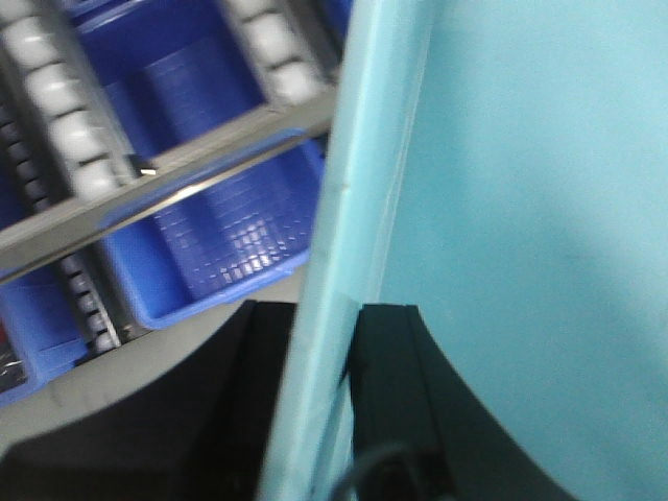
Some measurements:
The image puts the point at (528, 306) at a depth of 19 centimetres.
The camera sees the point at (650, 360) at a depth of 19 centimetres.
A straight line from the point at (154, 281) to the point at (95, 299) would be 14 centimetres long.
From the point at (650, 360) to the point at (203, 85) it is 86 centimetres.
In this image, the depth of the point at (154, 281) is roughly 82 centimetres.
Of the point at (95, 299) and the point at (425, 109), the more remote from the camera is the point at (95, 299).
